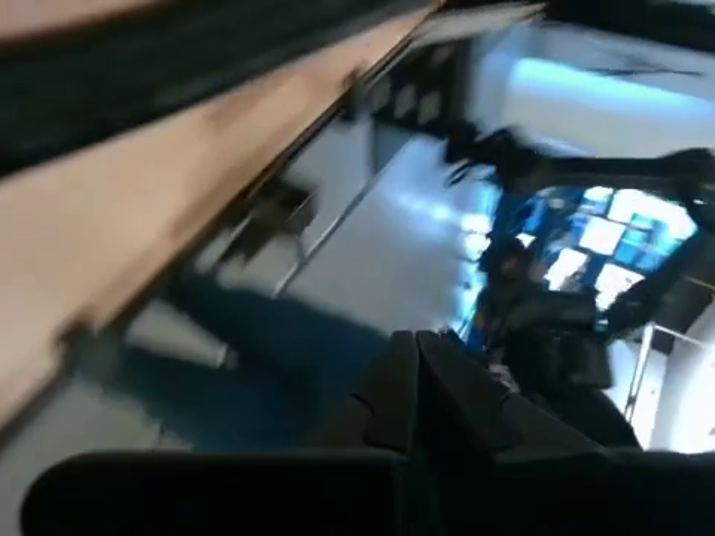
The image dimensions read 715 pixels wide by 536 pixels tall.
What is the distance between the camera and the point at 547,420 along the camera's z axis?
0.213ft

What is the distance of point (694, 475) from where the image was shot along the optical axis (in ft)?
0.11

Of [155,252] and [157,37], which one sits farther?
[155,252]

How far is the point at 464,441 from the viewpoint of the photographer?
0.07m

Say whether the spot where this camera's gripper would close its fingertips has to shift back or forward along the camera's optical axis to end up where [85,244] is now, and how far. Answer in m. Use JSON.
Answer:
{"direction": "forward", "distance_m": 0.179}

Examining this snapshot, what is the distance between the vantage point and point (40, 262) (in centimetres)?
26.7

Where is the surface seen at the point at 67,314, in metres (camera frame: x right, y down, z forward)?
(-0.175, 0.028, 0.295)

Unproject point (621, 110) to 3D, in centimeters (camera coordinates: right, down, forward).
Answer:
(222.0, -131.9, 396.7)

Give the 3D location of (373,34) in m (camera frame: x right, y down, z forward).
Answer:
(0.016, -0.233, 0.483)

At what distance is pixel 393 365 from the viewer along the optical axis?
0.09 meters

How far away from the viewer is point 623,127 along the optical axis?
397.7cm

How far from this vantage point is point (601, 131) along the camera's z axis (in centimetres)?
405.6

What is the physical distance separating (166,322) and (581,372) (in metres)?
0.45

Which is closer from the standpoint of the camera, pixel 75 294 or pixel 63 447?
pixel 75 294

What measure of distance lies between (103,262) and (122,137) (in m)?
0.08

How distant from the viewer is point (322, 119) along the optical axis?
46.3 cm

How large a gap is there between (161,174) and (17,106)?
0.319ft

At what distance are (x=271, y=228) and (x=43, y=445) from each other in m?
0.21

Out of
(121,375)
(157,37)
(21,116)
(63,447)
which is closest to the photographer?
(21,116)

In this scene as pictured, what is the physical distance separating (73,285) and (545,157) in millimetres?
665

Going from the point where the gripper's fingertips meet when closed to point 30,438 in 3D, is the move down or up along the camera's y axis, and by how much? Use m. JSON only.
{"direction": "down", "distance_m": 0.085}

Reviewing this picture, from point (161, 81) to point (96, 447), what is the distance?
0.26m

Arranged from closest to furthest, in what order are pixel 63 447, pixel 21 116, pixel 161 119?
pixel 21 116 → pixel 161 119 → pixel 63 447

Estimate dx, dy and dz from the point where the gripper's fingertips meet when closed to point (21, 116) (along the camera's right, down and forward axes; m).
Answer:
(-0.170, -0.091, 0.120)

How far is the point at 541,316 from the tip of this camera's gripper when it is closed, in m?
0.54

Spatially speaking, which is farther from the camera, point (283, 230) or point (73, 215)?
point (283, 230)

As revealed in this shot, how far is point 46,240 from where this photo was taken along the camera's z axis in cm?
26.6
